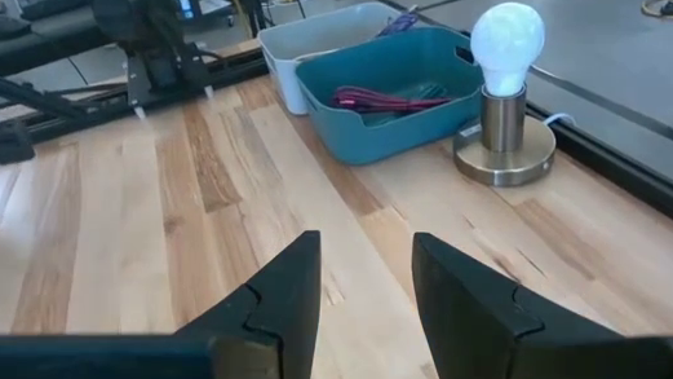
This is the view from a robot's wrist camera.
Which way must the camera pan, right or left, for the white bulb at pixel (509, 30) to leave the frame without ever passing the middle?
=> left
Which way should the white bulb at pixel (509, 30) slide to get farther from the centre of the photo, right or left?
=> right
